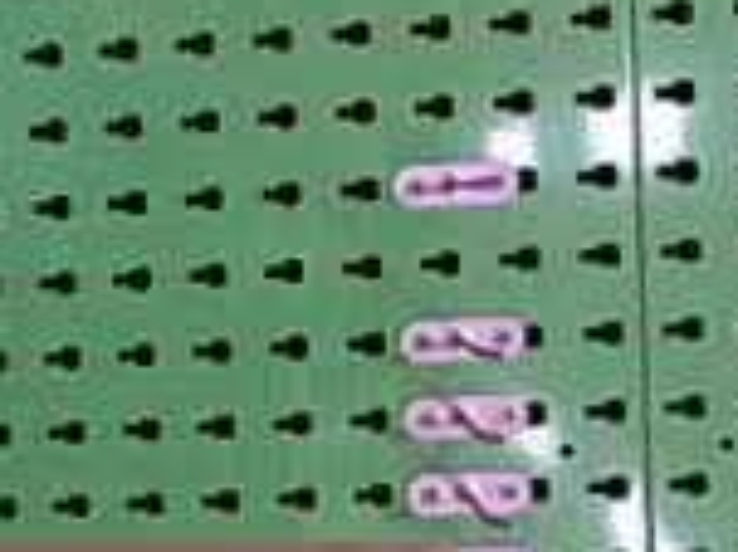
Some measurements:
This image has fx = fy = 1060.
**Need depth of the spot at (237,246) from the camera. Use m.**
About 0.690m from the camera.

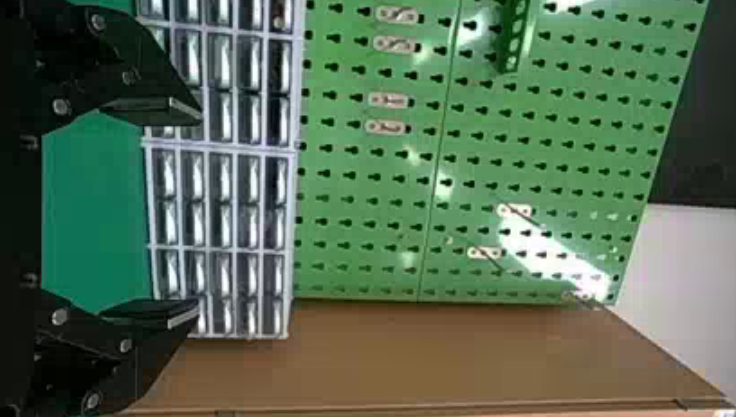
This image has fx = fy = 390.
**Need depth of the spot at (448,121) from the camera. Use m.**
About 0.767m from the camera.

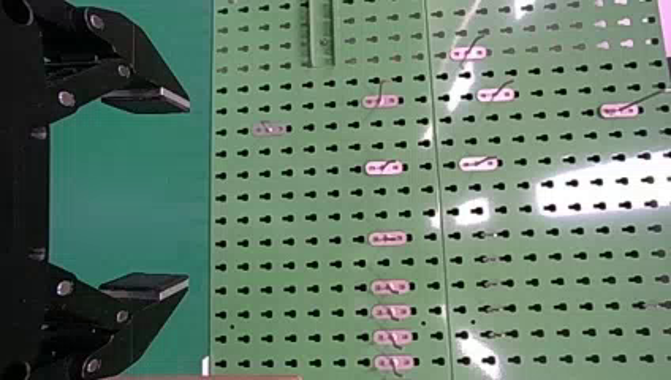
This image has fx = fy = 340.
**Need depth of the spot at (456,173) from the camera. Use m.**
About 0.734m from the camera.

